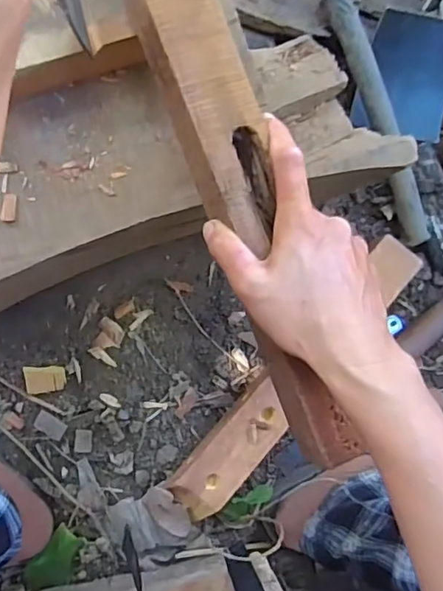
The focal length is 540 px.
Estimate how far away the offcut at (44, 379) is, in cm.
58.6
